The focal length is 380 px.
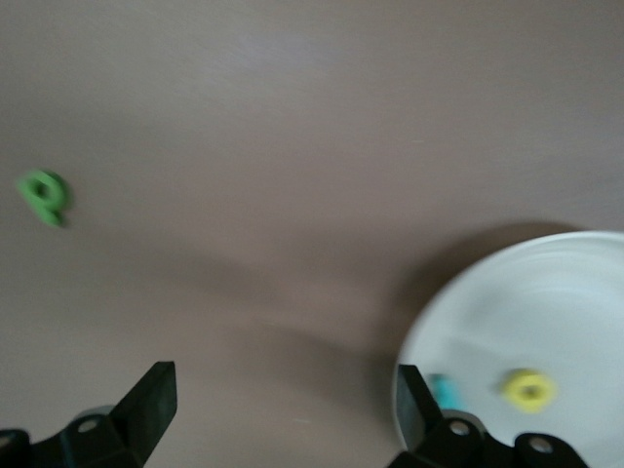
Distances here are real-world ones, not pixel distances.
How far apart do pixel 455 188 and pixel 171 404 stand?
0.614 feet

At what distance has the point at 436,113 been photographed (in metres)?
0.218

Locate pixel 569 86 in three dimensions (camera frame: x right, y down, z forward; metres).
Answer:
(0.144, -0.084, 0.210)

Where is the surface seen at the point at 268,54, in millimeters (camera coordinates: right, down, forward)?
(-27, -106, 219)

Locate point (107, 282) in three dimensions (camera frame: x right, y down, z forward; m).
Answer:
(-0.141, 0.032, 0.256)

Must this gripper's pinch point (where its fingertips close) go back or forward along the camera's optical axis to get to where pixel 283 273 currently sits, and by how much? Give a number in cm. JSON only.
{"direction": "forward", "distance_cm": 8.1}

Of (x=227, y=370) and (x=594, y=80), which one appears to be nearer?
(x=594, y=80)

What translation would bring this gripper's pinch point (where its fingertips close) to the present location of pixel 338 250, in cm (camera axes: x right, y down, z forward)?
(2.6, -5.1, 7.5)

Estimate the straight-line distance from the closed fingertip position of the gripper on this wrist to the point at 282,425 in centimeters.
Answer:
13.0

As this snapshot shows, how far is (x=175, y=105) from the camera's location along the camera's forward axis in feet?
0.749

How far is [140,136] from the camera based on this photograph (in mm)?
234

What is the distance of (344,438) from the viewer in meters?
0.267

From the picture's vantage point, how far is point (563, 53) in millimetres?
207

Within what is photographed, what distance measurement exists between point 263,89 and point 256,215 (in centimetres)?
7.6

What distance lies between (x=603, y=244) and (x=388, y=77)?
0.499ft

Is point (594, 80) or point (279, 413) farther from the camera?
point (279, 413)

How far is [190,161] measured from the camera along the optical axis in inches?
9.24

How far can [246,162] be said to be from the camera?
23.2 centimetres

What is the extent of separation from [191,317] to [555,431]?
0.255 m

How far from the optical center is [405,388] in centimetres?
13.2

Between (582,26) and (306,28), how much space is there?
5.95 inches

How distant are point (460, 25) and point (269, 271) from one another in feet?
0.598

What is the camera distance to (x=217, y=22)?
0.217 metres

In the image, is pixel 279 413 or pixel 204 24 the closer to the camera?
pixel 204 24

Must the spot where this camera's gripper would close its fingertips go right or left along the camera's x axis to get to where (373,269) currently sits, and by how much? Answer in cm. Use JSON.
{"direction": "right", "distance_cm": 4.9}
